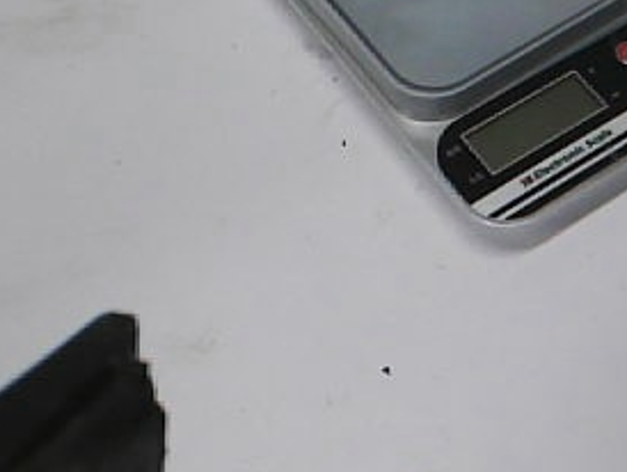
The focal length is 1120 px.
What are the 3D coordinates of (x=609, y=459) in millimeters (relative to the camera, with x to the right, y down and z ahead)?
(97, 73, 368)

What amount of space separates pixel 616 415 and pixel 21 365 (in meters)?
0.205

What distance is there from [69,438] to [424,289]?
0.315 meters

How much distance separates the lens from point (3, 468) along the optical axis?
8.7 cm

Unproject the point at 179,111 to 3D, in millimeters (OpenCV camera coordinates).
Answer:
(-53, -50, 455)

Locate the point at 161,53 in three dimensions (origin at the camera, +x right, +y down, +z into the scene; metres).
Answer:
(-0.063, -0.076, 0.470)

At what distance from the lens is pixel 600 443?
37.1 centimetres

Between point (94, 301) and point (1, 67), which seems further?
point (1, 67)

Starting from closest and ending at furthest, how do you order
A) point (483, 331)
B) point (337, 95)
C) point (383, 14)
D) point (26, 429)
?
point (26, 429) → point (483, 331) → point (383, 14) → point (337, 95)

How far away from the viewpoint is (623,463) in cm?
36.6

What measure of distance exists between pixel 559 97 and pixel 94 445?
1.116 feet

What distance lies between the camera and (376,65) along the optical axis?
0.413 m

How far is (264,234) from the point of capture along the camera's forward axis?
0.423 meters

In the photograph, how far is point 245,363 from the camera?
39.8 cm

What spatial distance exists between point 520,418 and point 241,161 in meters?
0.146

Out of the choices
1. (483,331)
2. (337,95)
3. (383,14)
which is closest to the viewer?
(483,331)

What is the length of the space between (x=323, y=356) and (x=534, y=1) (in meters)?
0.156

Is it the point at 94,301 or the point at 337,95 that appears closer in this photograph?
the point at 94,301

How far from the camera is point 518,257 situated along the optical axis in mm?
407

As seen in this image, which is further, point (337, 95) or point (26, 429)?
point (337, 95)

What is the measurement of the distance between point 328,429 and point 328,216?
3.24 inches

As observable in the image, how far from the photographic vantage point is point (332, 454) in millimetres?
379

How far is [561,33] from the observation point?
41.5 cm
